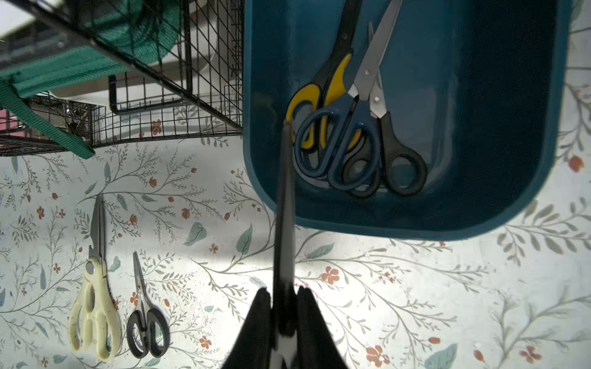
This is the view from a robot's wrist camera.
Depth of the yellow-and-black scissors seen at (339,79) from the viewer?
175 mm
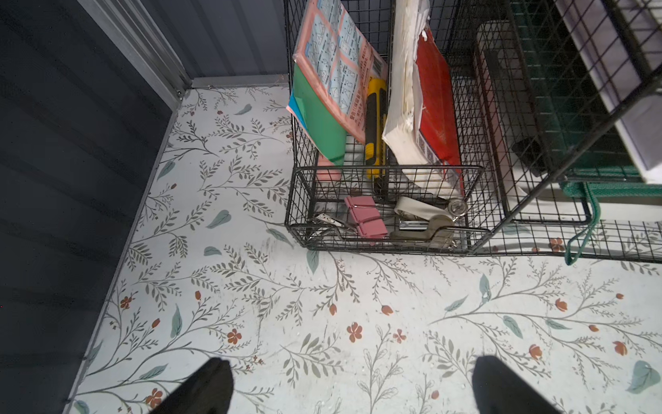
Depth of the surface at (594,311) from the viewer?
242 mm
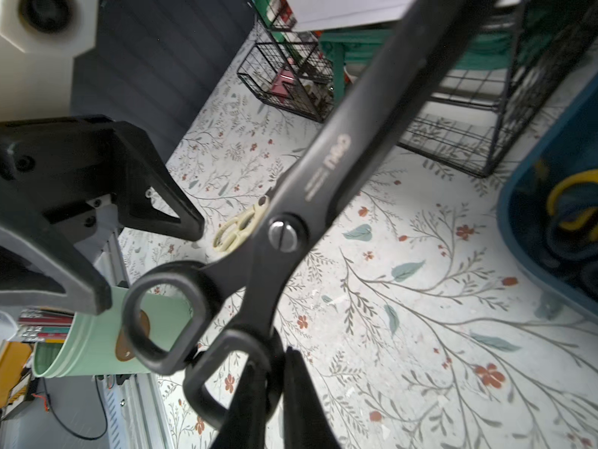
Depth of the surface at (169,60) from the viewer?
582 mm
